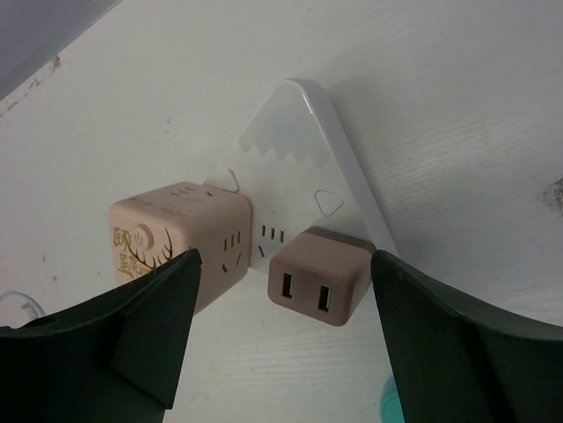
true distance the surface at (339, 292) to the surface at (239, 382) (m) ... 0.166
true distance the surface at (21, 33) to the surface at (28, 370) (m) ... 0.422
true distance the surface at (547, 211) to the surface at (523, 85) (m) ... 0.066
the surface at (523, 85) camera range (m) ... 0.177
